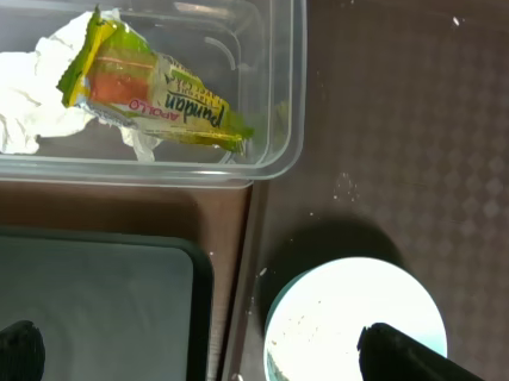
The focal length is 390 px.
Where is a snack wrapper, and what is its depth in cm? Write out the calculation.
Pixel: (124, 81)
Edges: (77, 55), (242, 141)
Apparent size = sqrt((242 - 77)^2 + (141 - 55)^2) = 186 px
Real size: about 10.8 cm
Distance = focal length * real size / apparent size = 390 * 10.8 / 186 = 22.6 cm
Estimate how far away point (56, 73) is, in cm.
23.9
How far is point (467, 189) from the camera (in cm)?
30.4
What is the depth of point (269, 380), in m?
0.27
